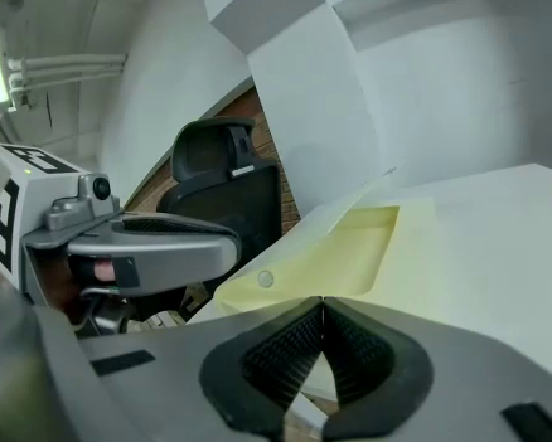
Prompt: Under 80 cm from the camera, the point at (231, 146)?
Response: Yes

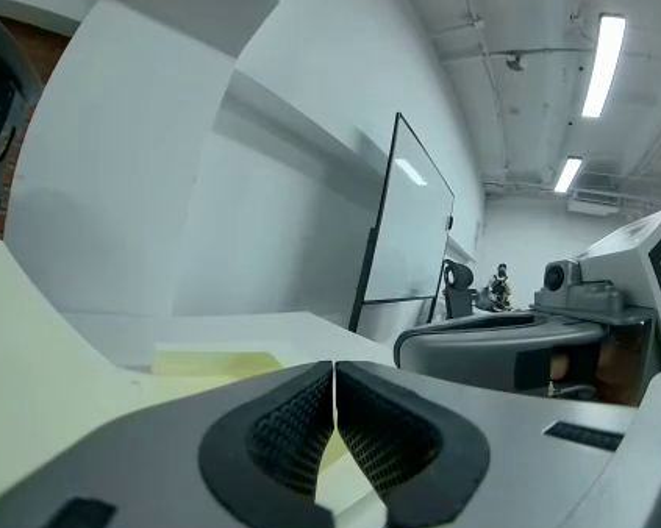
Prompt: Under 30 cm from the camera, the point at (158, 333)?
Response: No

